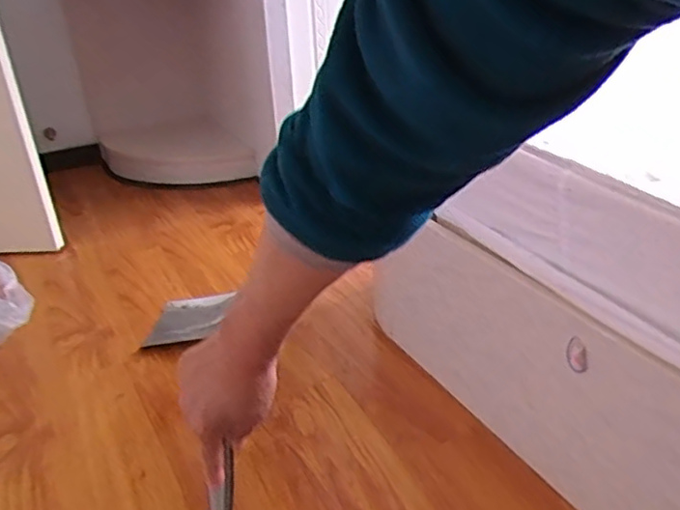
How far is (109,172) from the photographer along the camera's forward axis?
5.929 feet

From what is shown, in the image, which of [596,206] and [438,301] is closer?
[596,206]

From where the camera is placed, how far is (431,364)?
1.077m

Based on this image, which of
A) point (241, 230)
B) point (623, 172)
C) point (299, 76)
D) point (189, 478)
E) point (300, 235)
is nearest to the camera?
point (300, 235)

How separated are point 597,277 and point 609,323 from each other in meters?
0.057

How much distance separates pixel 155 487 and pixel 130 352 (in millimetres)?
364

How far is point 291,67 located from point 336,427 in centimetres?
120.8

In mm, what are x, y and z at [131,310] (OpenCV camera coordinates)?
(-447, 119, 1327)

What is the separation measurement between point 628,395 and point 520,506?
255 mm

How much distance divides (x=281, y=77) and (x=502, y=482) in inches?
53.50

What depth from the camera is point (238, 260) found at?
1.557m

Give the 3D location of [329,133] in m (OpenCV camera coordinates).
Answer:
(-0.006, -0.068, 0.344)

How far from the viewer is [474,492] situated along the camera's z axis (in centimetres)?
89.7

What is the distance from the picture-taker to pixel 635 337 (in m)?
0.709

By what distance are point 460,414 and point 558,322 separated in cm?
30.7

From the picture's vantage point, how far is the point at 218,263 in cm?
153.6

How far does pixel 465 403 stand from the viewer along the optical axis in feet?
3.366

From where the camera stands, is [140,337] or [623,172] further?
[140,337]

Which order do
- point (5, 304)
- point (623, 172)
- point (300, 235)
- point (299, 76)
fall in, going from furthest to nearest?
point (299, 76)
point (5, 304)
point (623, 172)
point (300, 235)

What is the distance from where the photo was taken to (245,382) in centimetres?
48.5

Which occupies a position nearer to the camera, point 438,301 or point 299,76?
point 438,301

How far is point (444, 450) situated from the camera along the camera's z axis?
97.6cm

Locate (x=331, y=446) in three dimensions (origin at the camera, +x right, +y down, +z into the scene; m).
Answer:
(-0.013, 0.308, 0.990)
